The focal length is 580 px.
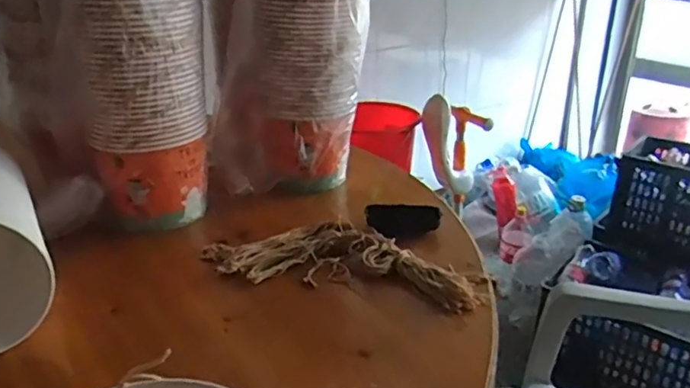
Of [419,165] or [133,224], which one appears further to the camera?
[419,165]

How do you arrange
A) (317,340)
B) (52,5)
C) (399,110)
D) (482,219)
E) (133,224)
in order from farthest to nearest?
(482,219), (399,110), (133,224), (52,5), (317,340)

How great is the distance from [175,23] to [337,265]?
1.213ft

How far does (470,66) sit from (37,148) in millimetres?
2031

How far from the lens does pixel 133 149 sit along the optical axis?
78.0 cm

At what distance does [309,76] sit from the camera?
2.846 feet

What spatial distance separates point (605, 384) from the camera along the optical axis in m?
1.524

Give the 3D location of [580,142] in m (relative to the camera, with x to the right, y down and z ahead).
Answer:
(1.130, -0.248, 2.738)

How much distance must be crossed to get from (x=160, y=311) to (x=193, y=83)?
12.03 inches

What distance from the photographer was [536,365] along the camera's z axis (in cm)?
104.3

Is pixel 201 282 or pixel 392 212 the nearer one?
pixel 201 282

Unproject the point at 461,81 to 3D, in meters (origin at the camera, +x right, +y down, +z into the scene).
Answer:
(0.527, -0.511, 2.599)

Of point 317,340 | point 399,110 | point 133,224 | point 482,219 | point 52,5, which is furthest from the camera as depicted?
point 482,219

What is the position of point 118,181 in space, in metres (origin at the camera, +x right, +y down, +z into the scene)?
(-0.318, -0.017, 0.816)

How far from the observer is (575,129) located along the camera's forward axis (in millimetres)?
2703

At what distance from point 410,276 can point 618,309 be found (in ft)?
1.484

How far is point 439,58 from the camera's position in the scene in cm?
239.3

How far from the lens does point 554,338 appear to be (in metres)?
1.008

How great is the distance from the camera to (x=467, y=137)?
9.174 ft

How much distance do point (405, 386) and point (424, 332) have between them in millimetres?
97

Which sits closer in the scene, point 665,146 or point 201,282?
point 201,282

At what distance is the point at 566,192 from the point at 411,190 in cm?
159.3

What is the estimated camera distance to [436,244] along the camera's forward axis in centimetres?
82.2
